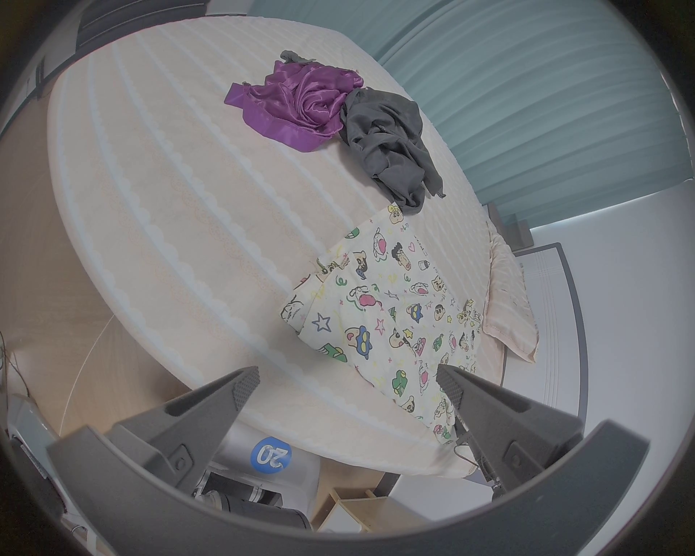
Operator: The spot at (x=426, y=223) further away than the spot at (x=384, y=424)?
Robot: Yes
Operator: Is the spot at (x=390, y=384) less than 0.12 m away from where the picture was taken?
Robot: No
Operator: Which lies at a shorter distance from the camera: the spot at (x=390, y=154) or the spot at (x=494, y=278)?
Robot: The spot at (x=390, y=154)
